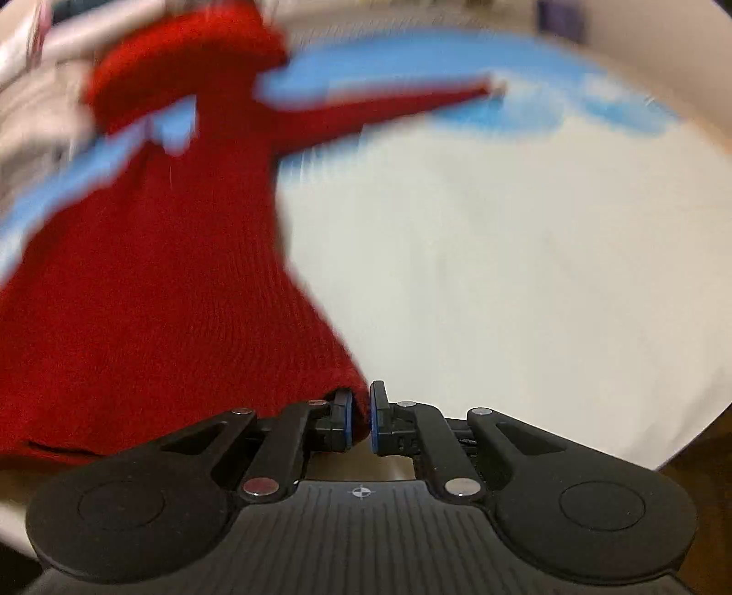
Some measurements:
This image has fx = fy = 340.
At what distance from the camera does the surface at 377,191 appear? 31.9 cm
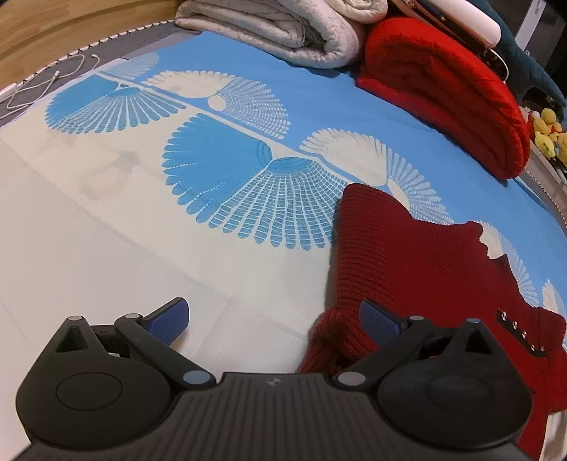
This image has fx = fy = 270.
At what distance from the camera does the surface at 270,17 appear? 50.3 cm
